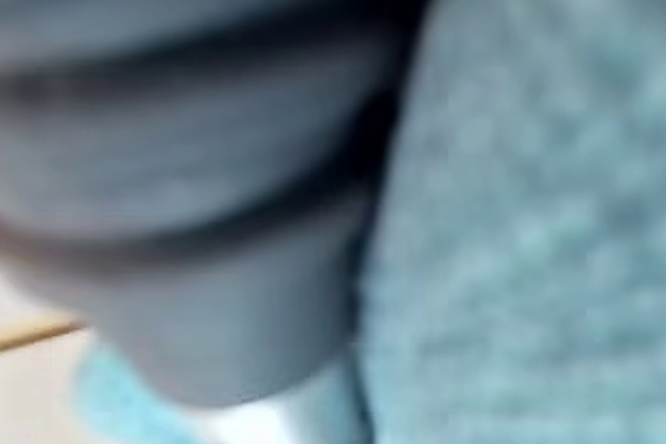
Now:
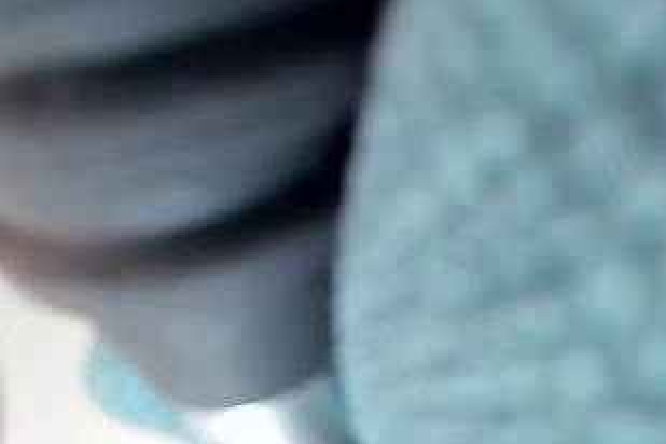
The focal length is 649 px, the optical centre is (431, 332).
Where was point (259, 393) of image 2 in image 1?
moved
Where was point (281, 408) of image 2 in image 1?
moved
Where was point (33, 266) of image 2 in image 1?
on the gripper
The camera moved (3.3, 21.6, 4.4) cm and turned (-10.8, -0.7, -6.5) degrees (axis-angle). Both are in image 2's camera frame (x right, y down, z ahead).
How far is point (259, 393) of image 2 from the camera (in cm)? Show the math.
In image 1: it moved, so can't triangulate
Depth by eye: about 8.2 cm
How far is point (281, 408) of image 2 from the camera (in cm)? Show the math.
In image 1: it moved, so can't triangulate
Depth by eye: about 8.4 cm
